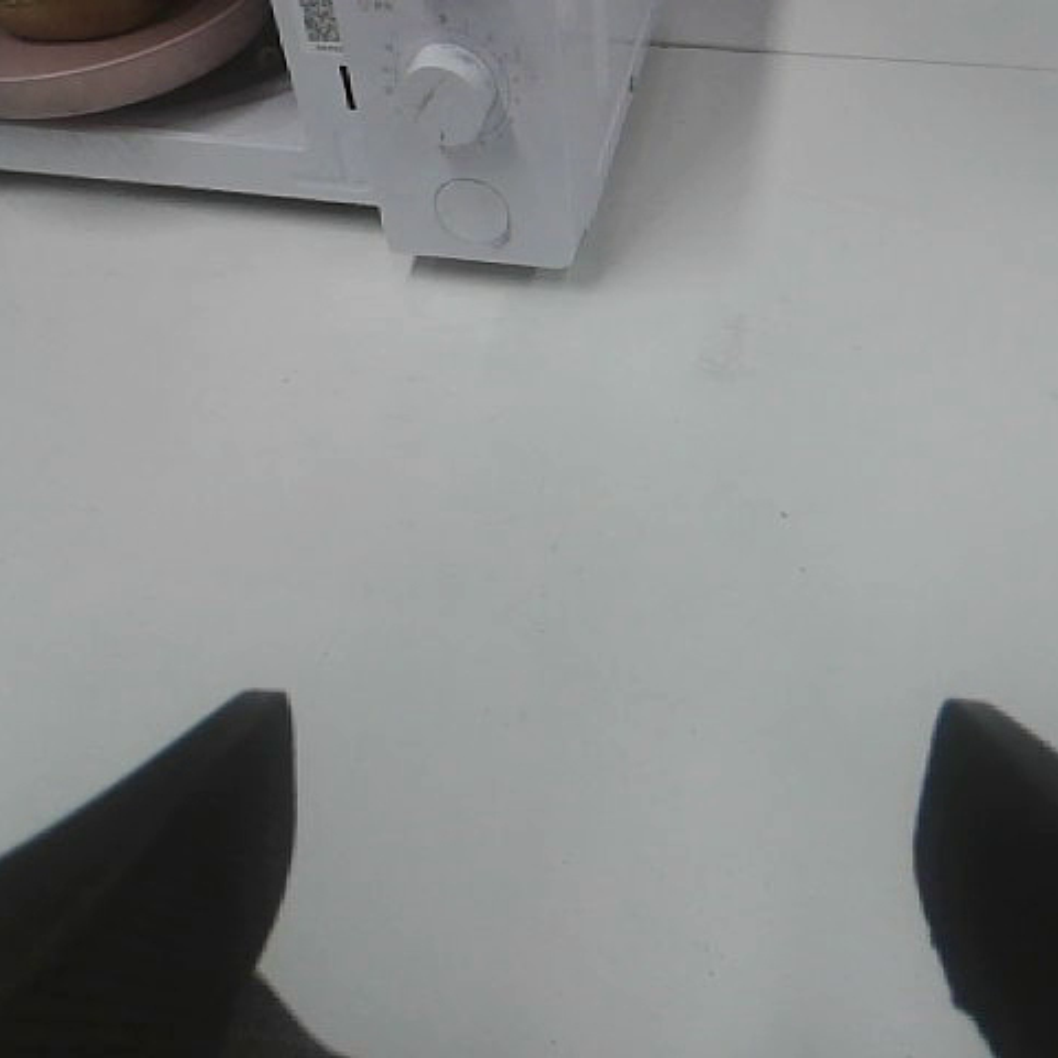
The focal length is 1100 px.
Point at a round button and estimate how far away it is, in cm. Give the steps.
Position in the image: (450, 98)
Endpoints: (418, 127), (483, 61)
Size in pixels = √((483 − 418)² + (127 − 61)²) = 93 px
Real size ≈ 3.8 cm
Distance = focal length × real size ÷ size in pixels = 1100 × 3.8 ÷ 93 = 44.9 cm
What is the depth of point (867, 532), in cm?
43.7
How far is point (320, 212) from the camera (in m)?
0.581
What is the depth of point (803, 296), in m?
0.528
